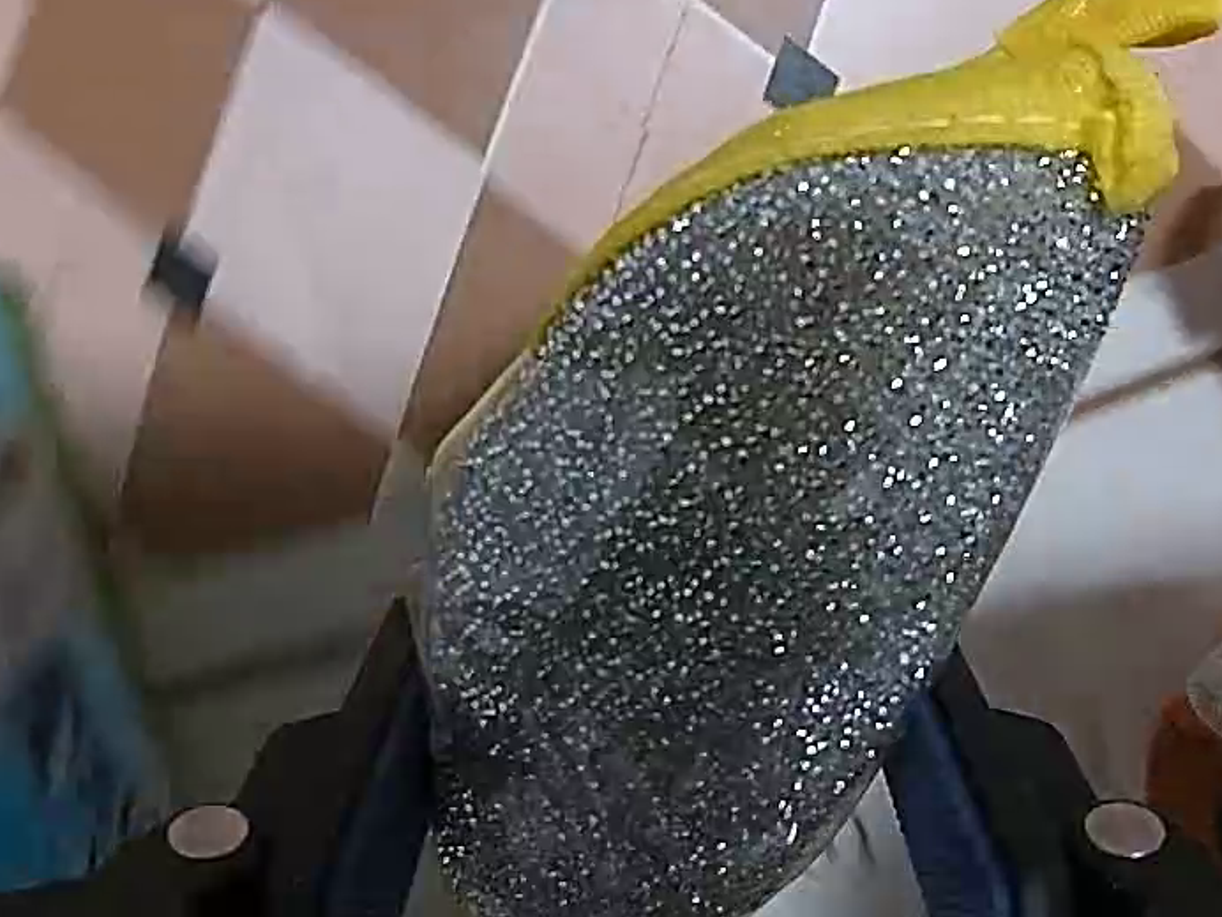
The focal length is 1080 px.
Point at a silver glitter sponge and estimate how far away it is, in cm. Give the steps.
Pixel: (723, 523)
Edges: (503, 385), (943, 653)
Apparent size = sqrt((943 - 503)^2 + (653 - 385)^2) = 515 px
Actual size ≈ 4.8 cm
Depth = focal length * actual size / apparent size = 1080 * 4.8 / 515 = 10.1 cm
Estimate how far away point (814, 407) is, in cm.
9.0
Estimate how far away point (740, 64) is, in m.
0.19
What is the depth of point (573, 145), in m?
0.19
